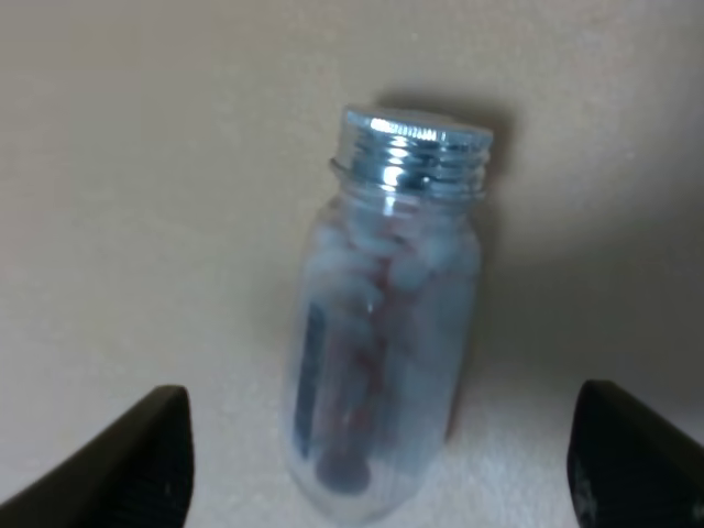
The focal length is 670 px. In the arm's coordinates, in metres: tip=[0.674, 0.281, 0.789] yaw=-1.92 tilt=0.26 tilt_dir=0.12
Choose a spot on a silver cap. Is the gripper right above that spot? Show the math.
Silver cap: pixel (421, 143)
Where the gripper would land: (381, 405)
Error right in the image: about 0.008 m
Error up in the image: about 0.052 m
Image right, in the arm's axes = (cos(yaw), sin(yaw)) = (cos(-1.92), sin(-1.92)) = (-0.342, -0.940)
Image up, in the arm's axes = (-sin(yaw), cos(yaw)) = (0.940, -0.342)
Move = error right * image right + error up * image up = 0.008 * (-0.342, -0.940) + 0.052 * (0.940, -0.342) = (0.046, -0.025) m
New position = tip + move = (0.674, 0.281) + (0.046, -0.025) = (0.720, 0.256) m
Length of the move = sqrt(0.046^2 + (-0.025)^2) = 0.052 m
Lined up (within 0.02 m)? 0.052 >= 0.02, so no
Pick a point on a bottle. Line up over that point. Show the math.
Bottle: pixel (392, 261)
Where the gripper would land: (381, 405)
Error right in the image: about 0.003 m
Error up in the image: about 0.031 m
Image right, in the arm's axes = (cos(yaw), sin(yaw)) = (cos(-1.92), sin(-1.92)) = (-0.342, -0.940)
Image up, in the arm's axes = (-sin(yaw), cos(yaw)) = (0.940, -0.342)
Move = error right * image right + error up * image up = 0.003 * (-0.342, -0.940) + 0.031 * (0.940, -0.342) = (0.028, -0.013) m
New position = tip + move = (0.674, 0.281) + (0.028, -0.013) = (0.702, 0.268) m
Length of the move = sqrt(0.028^2 + (-0.013)^2) = 0.031 m
Already lined up (within 0.02 m)? 0.031 >= 0.02, so no
